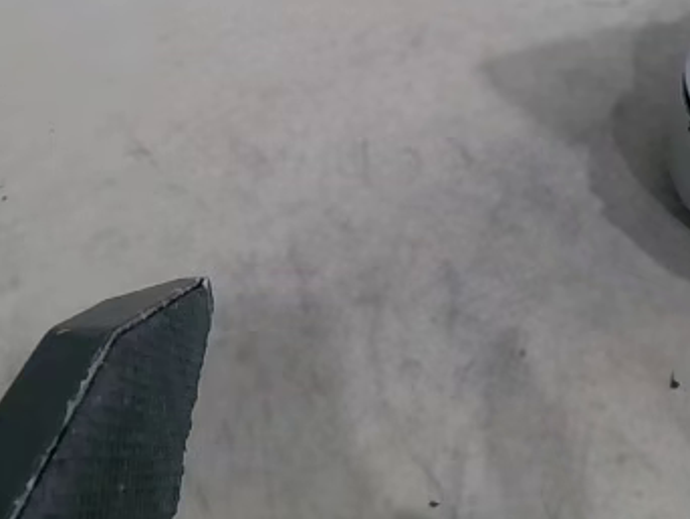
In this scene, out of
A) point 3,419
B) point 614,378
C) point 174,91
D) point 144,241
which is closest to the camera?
point 3,419

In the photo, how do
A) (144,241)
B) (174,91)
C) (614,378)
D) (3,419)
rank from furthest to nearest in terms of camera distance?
(174,91) → (144,241) → (614,378) → (3,419)

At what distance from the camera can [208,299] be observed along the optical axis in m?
0.11

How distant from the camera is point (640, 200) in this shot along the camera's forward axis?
215 millimetres

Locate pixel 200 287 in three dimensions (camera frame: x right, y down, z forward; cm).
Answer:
(-1.8, 0.4, 10.5)

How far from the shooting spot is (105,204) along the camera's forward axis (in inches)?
9.58

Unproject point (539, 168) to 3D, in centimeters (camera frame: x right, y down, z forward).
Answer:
(5.6, -2.6, 22.8)

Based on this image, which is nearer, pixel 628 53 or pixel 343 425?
pixel 343 425

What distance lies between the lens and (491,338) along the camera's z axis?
191 millimetres

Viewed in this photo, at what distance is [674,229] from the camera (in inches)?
8.14

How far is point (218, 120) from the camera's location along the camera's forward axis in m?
0.27

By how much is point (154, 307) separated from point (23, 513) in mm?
31

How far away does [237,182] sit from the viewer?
244 millimetres

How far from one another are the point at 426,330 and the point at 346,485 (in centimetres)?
4.4

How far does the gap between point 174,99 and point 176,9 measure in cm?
6.2

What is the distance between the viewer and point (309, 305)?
207mm

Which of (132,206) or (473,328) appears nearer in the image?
(473,328)

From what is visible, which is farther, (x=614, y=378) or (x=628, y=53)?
(x=628, y=53)

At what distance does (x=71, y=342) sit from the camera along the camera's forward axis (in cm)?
7.7

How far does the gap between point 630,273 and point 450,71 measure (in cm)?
10.2

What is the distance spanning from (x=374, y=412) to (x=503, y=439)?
0.03 meters

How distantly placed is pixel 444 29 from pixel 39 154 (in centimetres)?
14.4

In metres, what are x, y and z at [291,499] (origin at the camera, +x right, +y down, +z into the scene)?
(-0.011, 0.051, 0.172)
